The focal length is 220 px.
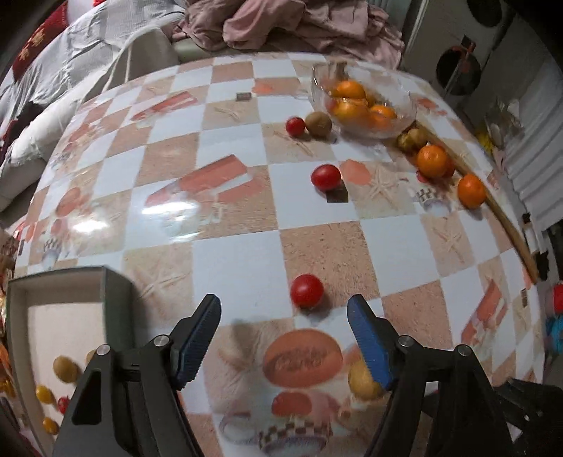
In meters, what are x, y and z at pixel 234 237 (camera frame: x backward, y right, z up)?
(-0.156, -0.036, 0.002)

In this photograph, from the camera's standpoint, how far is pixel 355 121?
0.619 ft

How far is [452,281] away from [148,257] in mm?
260

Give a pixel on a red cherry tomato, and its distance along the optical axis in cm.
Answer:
(307, 290), 12.8 cm

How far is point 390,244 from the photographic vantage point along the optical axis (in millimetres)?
162

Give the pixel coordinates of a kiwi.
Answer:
[318, 124]

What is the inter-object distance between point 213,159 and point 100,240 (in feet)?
0.435

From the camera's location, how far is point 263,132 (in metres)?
0.202

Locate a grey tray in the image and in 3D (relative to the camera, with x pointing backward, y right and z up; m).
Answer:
(105, 281), at (-0.103, -0.114, -0.026)

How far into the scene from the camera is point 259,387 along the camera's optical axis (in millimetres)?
117

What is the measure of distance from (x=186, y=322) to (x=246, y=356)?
60 mm

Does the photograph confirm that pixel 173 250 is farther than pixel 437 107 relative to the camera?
No

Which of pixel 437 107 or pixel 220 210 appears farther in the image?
pixel 437 107

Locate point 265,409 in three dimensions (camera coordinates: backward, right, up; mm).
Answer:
(-111, -12, -111)

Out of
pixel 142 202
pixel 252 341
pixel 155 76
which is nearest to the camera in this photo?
pixel 252 341

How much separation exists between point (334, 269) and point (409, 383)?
10.5cm

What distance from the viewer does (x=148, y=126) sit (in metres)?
0.206

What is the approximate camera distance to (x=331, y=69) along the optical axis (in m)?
0.207

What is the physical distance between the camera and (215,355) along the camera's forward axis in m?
0.123

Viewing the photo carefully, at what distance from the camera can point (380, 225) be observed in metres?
0.168
